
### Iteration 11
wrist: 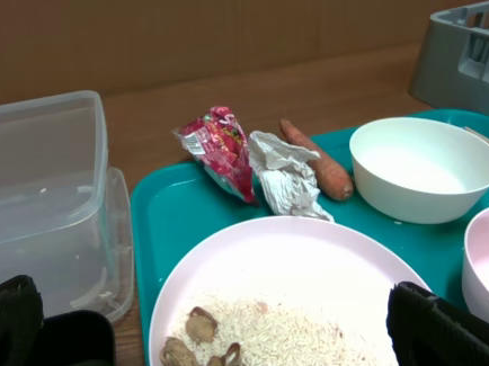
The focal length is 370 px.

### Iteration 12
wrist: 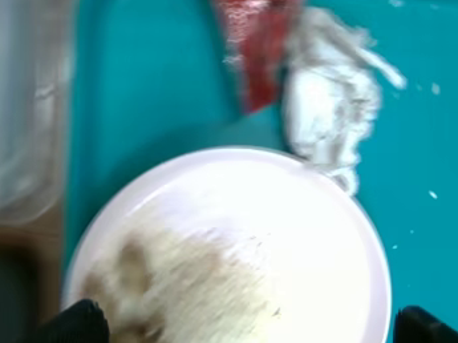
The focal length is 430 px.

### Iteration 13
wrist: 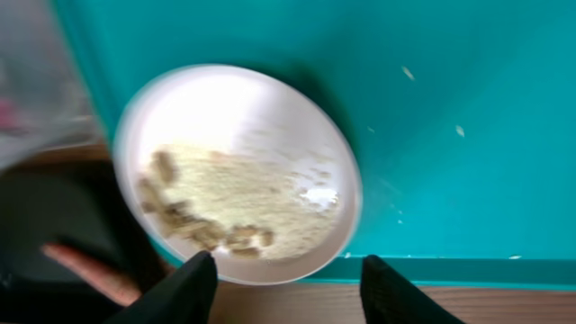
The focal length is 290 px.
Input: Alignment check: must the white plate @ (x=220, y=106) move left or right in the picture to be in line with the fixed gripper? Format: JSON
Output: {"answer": "right"}
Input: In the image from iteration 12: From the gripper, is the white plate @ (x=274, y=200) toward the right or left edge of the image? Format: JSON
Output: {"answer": "right"}
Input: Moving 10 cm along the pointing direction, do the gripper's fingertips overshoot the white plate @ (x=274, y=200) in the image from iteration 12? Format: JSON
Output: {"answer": false}
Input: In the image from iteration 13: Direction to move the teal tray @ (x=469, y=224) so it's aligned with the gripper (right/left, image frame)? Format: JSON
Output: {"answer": "left"}
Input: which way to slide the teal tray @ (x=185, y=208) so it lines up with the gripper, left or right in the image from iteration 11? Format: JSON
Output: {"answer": "right"}
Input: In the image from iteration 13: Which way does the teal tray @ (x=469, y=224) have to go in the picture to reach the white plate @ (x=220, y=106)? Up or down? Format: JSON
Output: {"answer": "up"}
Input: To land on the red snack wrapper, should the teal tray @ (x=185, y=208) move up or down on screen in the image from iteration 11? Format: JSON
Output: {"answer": "up"}
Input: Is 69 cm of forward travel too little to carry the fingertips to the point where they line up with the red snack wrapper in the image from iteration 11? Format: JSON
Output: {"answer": false}
